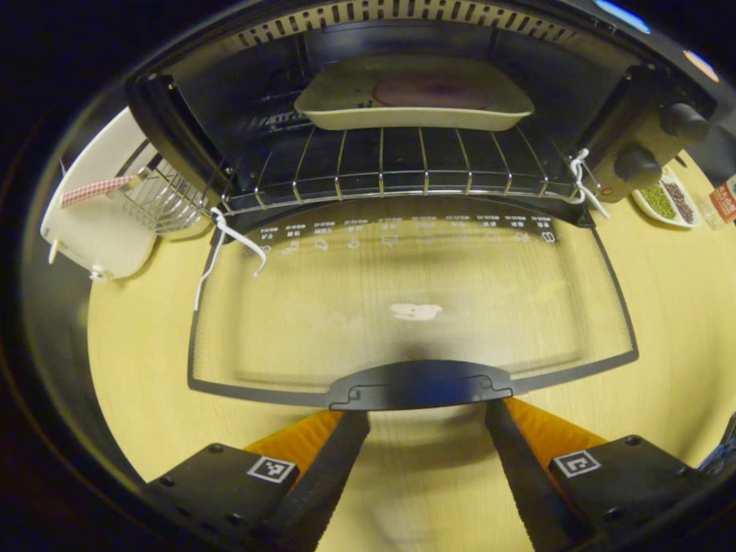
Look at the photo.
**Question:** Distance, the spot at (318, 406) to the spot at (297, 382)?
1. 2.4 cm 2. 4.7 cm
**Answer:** 1.

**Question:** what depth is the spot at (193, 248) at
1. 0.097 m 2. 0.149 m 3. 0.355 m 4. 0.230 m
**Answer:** 4.

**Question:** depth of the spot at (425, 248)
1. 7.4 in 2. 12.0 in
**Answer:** 1.

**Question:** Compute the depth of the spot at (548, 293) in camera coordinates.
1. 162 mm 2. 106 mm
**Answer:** 1.

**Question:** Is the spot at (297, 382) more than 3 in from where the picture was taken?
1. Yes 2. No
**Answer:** 1.

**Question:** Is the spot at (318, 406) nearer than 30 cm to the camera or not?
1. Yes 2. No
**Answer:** 1.

